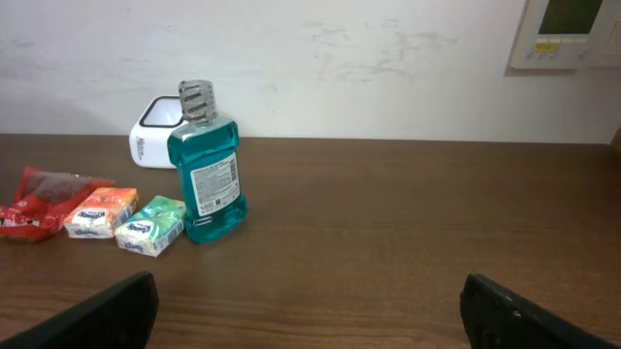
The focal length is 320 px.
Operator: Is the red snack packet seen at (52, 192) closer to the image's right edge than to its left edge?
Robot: no
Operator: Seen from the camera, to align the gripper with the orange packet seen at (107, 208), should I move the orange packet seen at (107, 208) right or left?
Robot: right
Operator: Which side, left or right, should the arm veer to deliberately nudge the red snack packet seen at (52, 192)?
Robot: left
